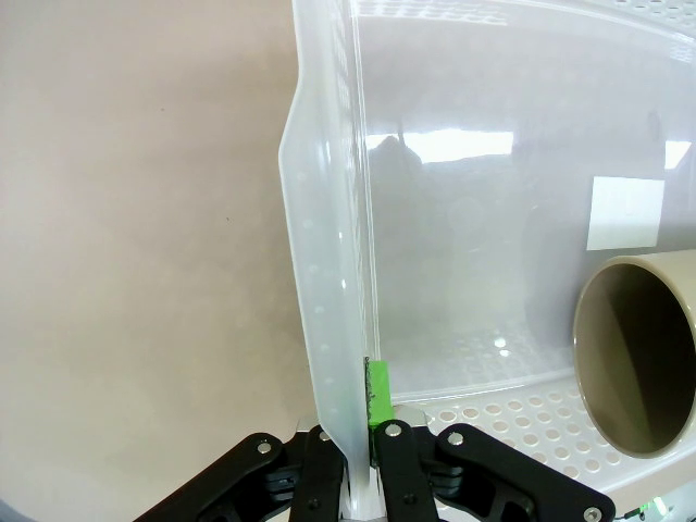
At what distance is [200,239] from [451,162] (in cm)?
12.1

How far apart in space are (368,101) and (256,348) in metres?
0.132

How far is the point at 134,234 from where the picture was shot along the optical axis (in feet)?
0.560

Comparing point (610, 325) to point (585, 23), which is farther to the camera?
point (610, 325)

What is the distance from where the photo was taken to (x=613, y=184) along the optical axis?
0.176 meters

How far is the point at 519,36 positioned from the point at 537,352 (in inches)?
6.89

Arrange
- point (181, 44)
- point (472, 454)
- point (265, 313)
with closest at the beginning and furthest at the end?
point (472, 454) → point (181, 44) → point (265, 313)

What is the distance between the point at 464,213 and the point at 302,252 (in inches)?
4.77

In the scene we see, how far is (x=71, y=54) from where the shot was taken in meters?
0.138

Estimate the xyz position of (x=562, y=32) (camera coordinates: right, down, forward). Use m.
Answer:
(0.111, -0.118, 0.149)

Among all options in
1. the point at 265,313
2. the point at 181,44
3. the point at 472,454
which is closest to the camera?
the point at 472,454

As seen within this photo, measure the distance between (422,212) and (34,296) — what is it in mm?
214

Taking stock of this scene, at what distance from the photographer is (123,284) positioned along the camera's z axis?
0.584ft

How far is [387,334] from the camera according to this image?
0.200 m

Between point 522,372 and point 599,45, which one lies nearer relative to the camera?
point 599,45

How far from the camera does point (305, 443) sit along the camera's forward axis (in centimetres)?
9.7

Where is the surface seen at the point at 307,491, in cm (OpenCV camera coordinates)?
(-0.7, 5.1, 8.1)

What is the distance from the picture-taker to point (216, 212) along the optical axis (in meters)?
0.172

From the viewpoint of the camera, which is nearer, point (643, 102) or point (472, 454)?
point (472, 454)

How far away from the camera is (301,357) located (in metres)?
0.203

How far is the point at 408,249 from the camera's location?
0.184m

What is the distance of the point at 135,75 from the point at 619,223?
262 millimetres

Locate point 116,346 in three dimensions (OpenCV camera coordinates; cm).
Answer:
(-12.1, 4.2, 18.9)
